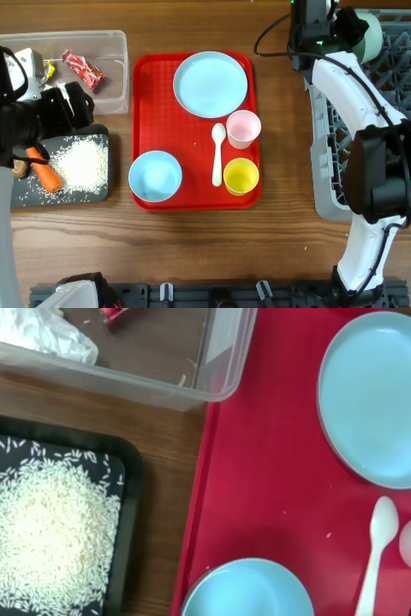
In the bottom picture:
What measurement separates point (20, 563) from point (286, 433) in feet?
0.876

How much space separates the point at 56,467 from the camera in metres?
0.353

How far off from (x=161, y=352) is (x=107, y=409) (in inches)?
2.90

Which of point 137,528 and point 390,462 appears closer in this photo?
point 137,528

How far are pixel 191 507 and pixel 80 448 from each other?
0.109 metres

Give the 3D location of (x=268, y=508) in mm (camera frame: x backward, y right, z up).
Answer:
(-405, 60, -45)

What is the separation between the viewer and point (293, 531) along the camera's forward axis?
0.410 metres

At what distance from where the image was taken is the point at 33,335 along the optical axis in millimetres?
308

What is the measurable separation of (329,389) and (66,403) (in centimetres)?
25.7

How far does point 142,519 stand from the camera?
0.373 meters

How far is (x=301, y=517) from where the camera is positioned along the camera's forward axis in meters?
0.414

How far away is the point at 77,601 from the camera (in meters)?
0.347

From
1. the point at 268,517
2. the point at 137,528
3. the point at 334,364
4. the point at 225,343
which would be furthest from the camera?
the point at 334,364

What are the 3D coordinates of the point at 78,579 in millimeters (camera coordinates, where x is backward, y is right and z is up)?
(-348, -106, -98)

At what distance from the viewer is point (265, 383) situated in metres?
0.417

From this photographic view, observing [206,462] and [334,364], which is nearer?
[206,462]

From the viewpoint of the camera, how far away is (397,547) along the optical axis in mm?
442

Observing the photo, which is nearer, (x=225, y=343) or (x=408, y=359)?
(x=225, y=343)

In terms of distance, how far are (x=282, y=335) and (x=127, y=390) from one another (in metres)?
0.179

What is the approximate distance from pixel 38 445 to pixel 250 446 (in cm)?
19.0

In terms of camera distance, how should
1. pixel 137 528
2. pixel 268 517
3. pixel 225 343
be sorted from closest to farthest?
pixel 225 343 < pixel 137 528 < pixel 268 517

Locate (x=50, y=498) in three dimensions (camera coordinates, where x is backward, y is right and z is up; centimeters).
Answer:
(-34.8, -12.9, -3.0)

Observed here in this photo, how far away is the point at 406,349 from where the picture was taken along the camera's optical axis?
46.3 cm
